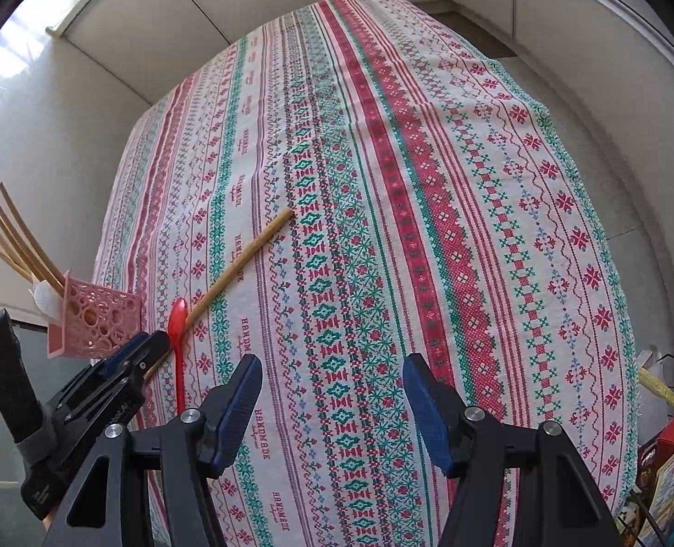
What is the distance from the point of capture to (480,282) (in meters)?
0.163

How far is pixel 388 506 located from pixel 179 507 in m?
0.166

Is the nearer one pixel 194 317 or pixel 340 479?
pixel 340 479

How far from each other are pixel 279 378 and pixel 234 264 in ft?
0.319

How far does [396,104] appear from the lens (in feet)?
0.728

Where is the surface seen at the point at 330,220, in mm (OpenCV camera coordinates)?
(-5, -40, 208)

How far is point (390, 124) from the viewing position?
21.0 centimetres

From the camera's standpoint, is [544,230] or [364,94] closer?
[544,230]

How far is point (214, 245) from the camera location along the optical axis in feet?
0.789

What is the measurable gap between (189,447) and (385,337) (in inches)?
5.40

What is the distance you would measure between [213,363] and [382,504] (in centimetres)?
17.3

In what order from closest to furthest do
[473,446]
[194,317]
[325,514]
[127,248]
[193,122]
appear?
1. [473,446]
2. [325,514]
3. [194,317]
4. [127,248]
5. [193,122]

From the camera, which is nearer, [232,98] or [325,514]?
[325,514]

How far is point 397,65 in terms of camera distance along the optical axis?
23.3cm

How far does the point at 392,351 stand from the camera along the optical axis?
172mm

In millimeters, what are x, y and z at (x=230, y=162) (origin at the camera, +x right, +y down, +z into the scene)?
(-114, -121, 272)

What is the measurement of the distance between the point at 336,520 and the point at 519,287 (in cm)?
21.0

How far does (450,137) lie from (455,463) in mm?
215

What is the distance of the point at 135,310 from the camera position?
0.830 ft

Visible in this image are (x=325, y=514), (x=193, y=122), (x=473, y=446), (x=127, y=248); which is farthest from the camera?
(x=193, y=122)

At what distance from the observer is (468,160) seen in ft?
0.602

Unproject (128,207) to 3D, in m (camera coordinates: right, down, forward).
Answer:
(-0.317, -0.105, 0.335)

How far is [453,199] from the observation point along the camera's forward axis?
7.17 inches
